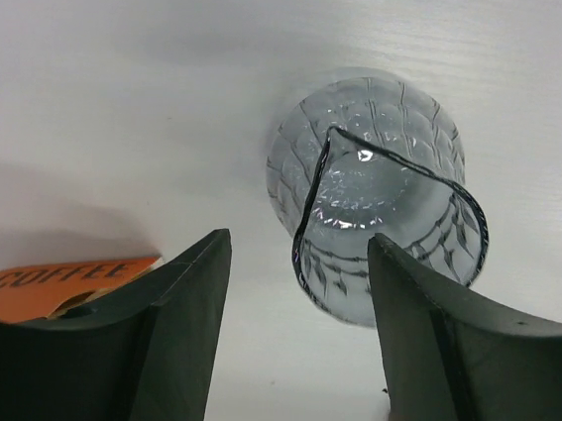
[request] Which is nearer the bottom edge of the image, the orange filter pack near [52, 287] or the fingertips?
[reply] the orange filter pack near [52, 287]
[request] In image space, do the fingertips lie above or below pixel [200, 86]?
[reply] below
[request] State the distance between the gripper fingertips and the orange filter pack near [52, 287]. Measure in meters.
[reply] 0.175
